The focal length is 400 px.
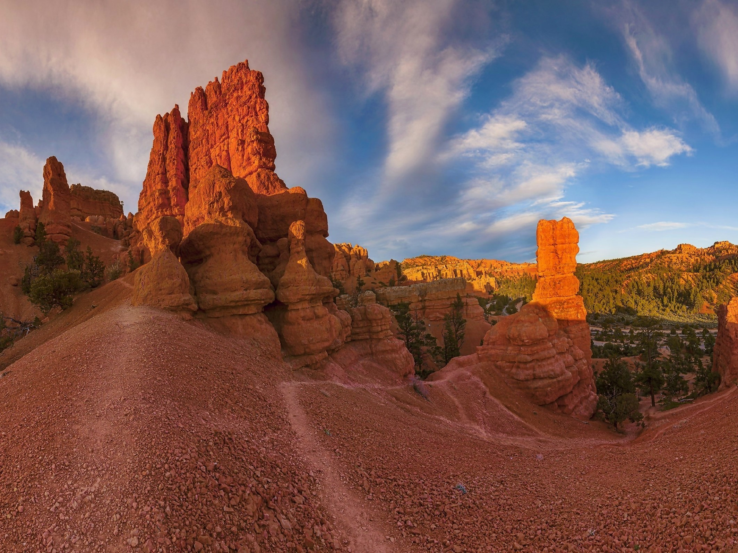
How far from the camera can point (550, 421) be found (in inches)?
892

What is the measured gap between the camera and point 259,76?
151 feet

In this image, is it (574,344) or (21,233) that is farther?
(21,233)

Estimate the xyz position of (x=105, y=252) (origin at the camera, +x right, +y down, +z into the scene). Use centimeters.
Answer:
(-2676, -243, 4315)

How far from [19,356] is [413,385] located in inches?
734

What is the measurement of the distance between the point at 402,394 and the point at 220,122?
43805 millimetres

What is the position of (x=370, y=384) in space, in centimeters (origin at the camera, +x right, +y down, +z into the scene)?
(19, 523, 1948)

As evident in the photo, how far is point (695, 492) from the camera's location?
8310mm

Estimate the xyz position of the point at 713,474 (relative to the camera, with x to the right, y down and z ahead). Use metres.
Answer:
(7.95, 4.55, 8.86)

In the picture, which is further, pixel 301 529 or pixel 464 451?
pixel 464 451

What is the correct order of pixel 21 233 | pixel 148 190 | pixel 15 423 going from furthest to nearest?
pixel 148 190
pixel 21 233
pixel 15 423

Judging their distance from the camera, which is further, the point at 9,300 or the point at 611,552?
the point at 9,300

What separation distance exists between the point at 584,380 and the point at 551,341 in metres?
5.02

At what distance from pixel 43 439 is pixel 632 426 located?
29187 millimetres

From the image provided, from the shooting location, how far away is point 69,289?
24.1 metres

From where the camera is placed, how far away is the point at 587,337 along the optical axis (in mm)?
29194

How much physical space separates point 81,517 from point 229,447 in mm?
2482

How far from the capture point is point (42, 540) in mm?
5690

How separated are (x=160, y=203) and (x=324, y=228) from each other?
3867cm

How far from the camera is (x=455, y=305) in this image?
53242 millimetres

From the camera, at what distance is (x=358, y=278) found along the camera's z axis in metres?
73.9

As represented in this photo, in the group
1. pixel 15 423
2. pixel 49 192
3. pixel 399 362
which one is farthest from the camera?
pixel 49 192

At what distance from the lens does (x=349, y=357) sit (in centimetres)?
2154
